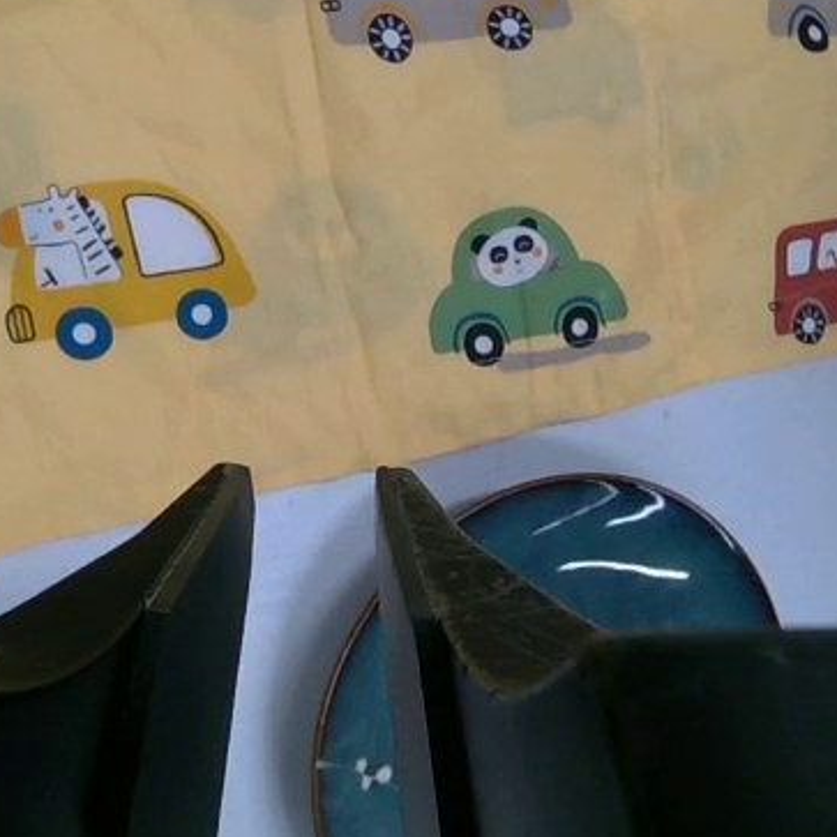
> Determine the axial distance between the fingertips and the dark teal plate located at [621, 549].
95 mm
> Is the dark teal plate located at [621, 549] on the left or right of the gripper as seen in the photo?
right
